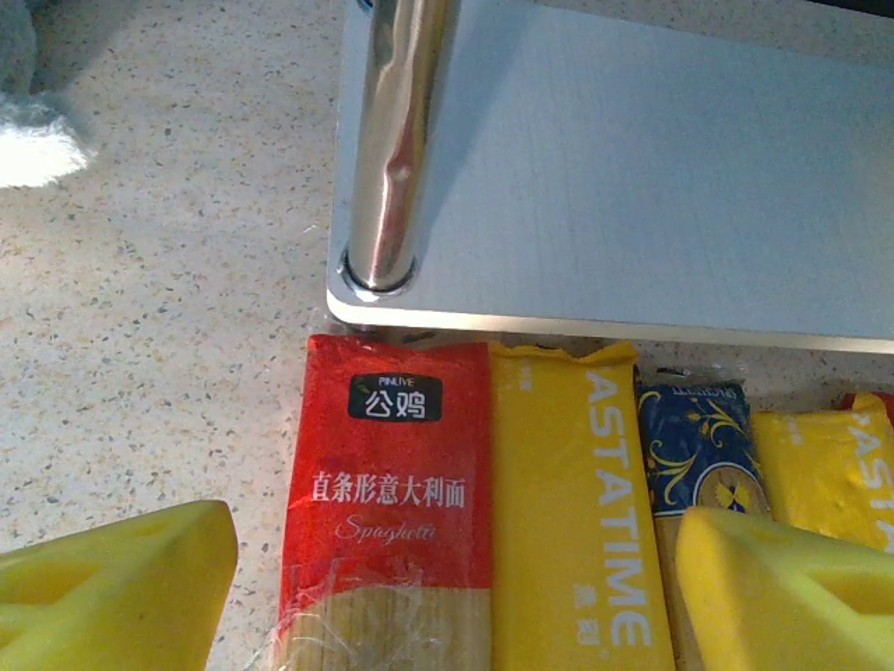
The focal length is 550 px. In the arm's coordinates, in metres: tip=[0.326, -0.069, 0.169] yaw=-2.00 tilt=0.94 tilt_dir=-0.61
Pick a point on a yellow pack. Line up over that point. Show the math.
Yellow pack: at (579, 597)
Going straight down, the gripper lands at: (378, 567)
Error right in the image ≈ 0.082 m
Error up in the image ≈ -0.010 m
Image right, in the arm's axes = (cos(yaw), sin(yaw)) = (cos(-2.00), sin(-2.00)) = (-0.416, -0.909)
Image up, in the arm's axes = (-sin(yaw), cos(yaw)) = (0.909, -0.416)
Move = error right · image right + error up · image up = 0.082 · (-0.416, -0.909) + (-0.010) · (0.909, -0.416) = (-0.043, -0.070) m
Goal = tip + move = (0.326, -0.069) + (-0.043, -0.070) = (0.283, -0.139) m
Length of the move = √((-0.043)² + (-0.070)²) = 0.082 m
Lined up to begin with (within 0.02 m)? 0.082 ≥ 0.02, so no
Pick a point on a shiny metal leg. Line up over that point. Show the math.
Shiny metal leg: at (411, 35)
Going straight down, the gripper lands at: (378, 567)
Error right in the image ≈ -0.013 m, after correcting for the viewing angle (in raw pixels, the point is right of the landing spot)
Error up in the image ≈ 0.114 m
Image right, in the arm's axes = (cos(yaw), sin(yaw)) = (cos(-2.00), sin(-2.00)) = (-0.416, -0.909)
Image up, in the arm's axes = (-sin(yaw), cos(yaw)) = (0.909, -0.416)
Move = error right · image right + error up · image up = -0.013 · (-0.416, -0.909) + 0.114 · (0.909, -0.416) = (0.109, -0.036) m
Goal = tip + move = (0.326, -0.069) + (0.109, -0.036) = (0.435, -0.105) m
Length of the move = √(0.109² + (-0.036)²) = 0.115 m
Lined up to begin with (within 0.02 m)? 0.115 ≥ 0.02, so no
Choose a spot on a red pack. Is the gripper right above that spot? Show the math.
Red pack: at (389, 496)
Going straight down, the gripper lands at: (378, 567)
Error right in the image ≈ 0.004 m
Error up in the image ≈ 0.026 m
Image right, in the arm's axes = (cos(yaw), sin(yaw)) = (cos(-2.00), sin(-2.00)) = (-0.416, -0.909)
Image up, in the arm's axes = (-sin(yaw), cos(yaw)) = (0.909, -0.416)
Move = error right · image right + error up · image up = 0.004 · (-0.416, -0.909) + 0.026 · (0.909, -0.416) = (0.022, -0.014) m
Goal = tip + move = (0.326, -0.069) + (0.022, -0.014) = (0.348, -0.083) m
Length of the move = √(0.022² + (-0.014)²) = 0.026 m
Lined up (within 0.02 m)? 0.026 ≥ 0.02, so no
